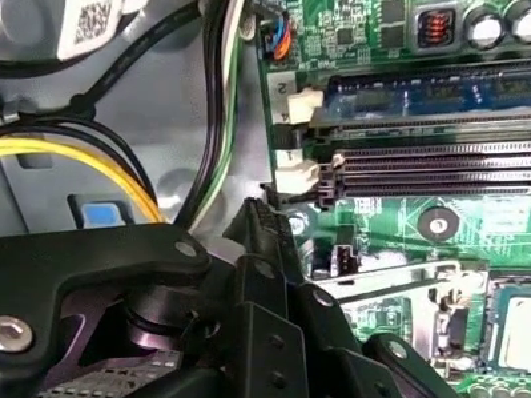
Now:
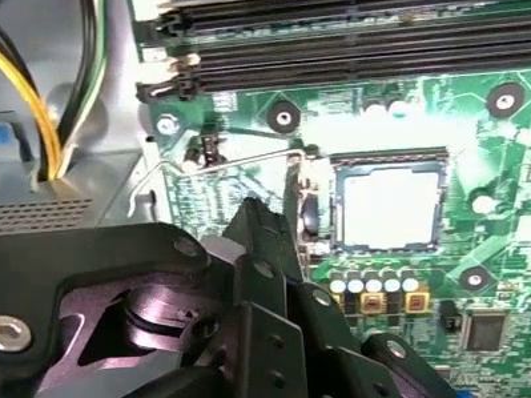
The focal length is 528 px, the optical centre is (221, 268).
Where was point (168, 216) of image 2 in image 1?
hidden
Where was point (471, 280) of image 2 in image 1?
out of view
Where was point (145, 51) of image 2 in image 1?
[279, 152]
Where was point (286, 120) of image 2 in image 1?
[441, 227]
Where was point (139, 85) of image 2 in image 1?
[267, 187]
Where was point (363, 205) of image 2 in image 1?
[530, 328]
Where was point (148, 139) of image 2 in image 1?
hidden
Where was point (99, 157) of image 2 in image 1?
hidden
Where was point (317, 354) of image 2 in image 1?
on the gripper
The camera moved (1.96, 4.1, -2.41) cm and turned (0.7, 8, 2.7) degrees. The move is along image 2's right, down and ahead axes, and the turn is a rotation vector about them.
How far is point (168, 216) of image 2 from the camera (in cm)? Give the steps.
Same point in image 1: hidden, so can't triangulate
Depth ≈ 23.1 cm
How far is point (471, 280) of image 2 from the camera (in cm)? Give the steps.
Same point in image 1: out of view, so can't triangulate
Depth ≈ 22.0 cm
